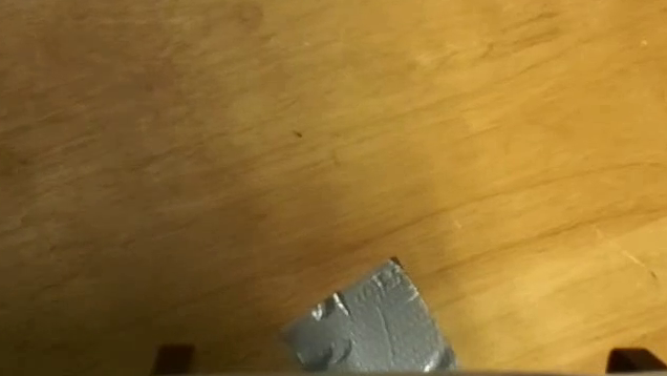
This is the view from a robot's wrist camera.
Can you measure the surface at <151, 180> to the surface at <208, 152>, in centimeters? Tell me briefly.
The estimated distance from the surface at <208, 152> to the surface at <151, 180> is 2.0 centimeters.
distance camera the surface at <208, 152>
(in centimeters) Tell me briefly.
The z-distance from the camera to the surface at <208, 152> is 25.0 centimeters.
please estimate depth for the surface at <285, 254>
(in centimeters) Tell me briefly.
From the lens, the surface at <285, 254> is about 25.4 centimeters away.
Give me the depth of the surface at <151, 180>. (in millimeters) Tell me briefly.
The z-distance from the camera to the surface at <151, 180> is 245 millimeters.
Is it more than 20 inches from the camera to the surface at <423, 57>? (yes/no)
No.
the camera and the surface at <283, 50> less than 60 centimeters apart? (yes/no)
Yes.
